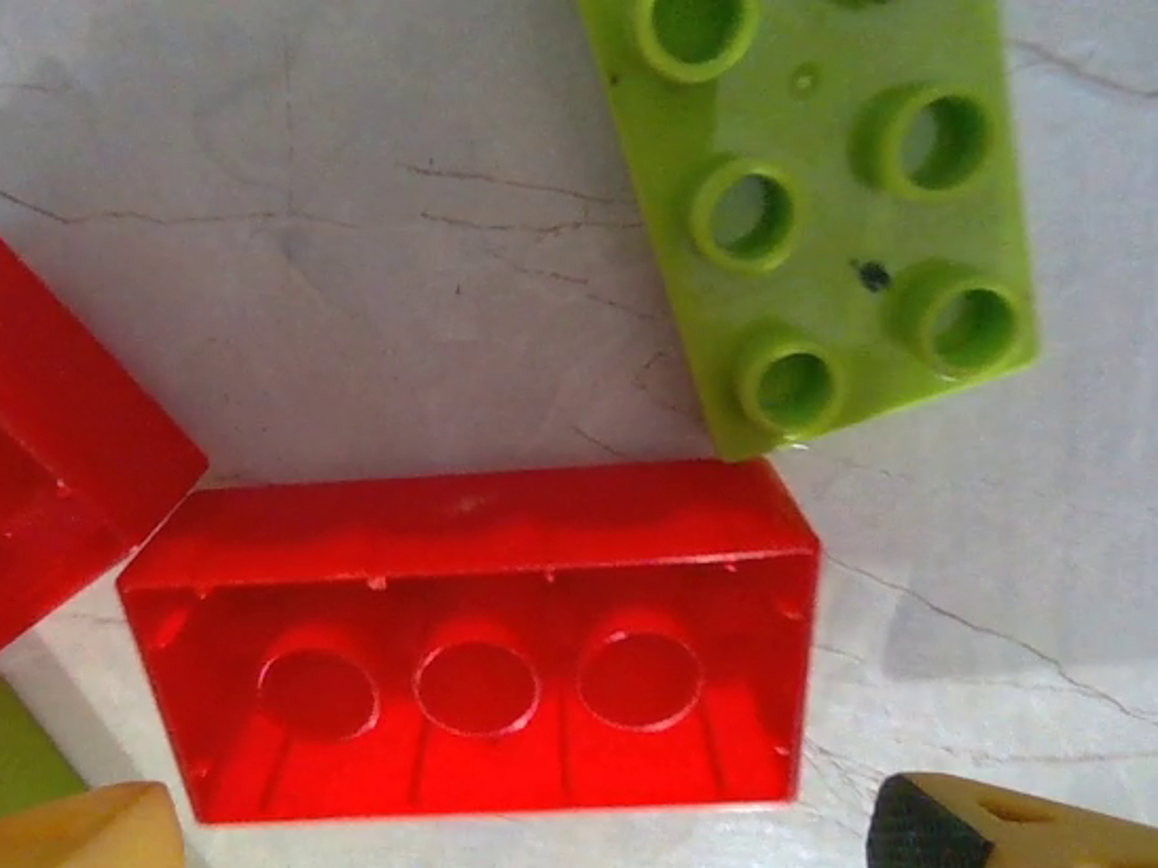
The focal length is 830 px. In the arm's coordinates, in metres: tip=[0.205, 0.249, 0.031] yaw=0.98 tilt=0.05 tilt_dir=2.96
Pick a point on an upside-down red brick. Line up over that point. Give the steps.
Upside-down red brick: pixel (479, 646)
Spot straight below the gripper: (527, 714)
Error right in the picture ≈ -0.004 m
Error up in the picture ≈ 0.025 m
Picture right, in the arm's axes = (cos(yaw), sin(yaw)) = (cos(0.98), sin(0.98)) = (0.557, 0.830)
Picture up, in the arm's axes = (-sin(yaw), cos(yaw)) = (-0.830, 0.557)
Move = error right × picture right + error up × picture up = -0.004 × (0.557, 0.830) + 0.025 × (-0.830, 0.557) = (-0.023, 0.011) m
New position = tip + move = (0.205, 0.249) + (-0.023, 0.011) = (0.182, 0.260) m
Length of the move = √((-0.023)² + 0.011²) = 0.025 m
Lined up before moving (within 0.02 m)? 0.025 ≥ 0.02, so no
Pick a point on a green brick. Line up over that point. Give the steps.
Green brick: pixel (809, 202)
Spot straight below the gripper: (527, 714)
Error right in the picture ≈ 0.026 m
Error up in the picture ≈ 0.064 m
Picture right, in the arm's axes = (cos(yaw), sin(yaw)) = (cos(0.98), sin(0.98)) = (0.557, 0.830)
Picture up, in the arm's axes = (-sin(yaw), cos(yaw)) = (-0.830, 0.557)
Move = error right × picture right + error up × picture up = 0.026 × (0.557, 0.830) + 0.064 × (-0.830, 0.557) = (-0.039, 0.057) m
New position = tip + move = (0.205, 0.249) + (-0.039, 0.057) = (0.166, 0.306) m
Length of the move = √((-0.039)² + 0.057²) = 0.069 m
Lined up before moving (within 0.02 m)? 0.069 ≥ 0.02, so no
